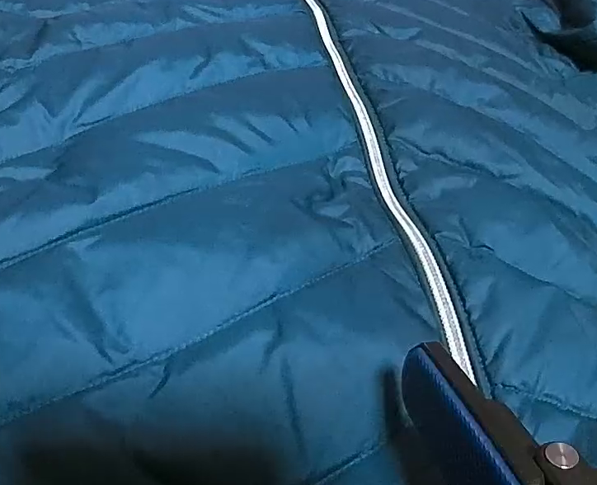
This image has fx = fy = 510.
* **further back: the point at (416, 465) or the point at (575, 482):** point at (416, 465)
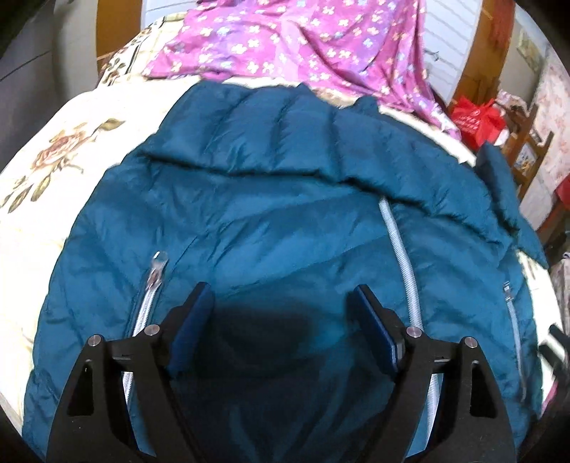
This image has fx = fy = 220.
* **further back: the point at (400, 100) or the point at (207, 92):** point at (400, 100)
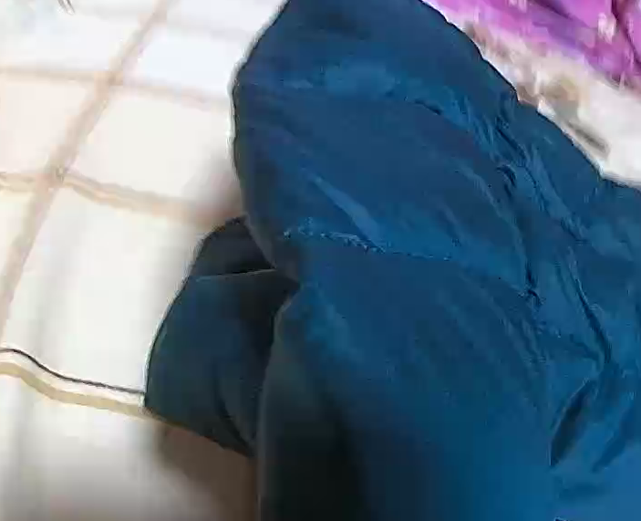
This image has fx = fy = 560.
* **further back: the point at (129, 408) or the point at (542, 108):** point at (542, 108)
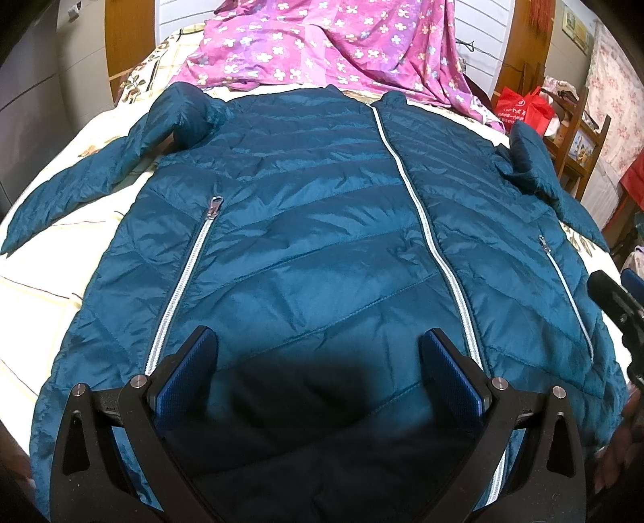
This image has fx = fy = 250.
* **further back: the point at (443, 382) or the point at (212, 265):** point at (212, 265)
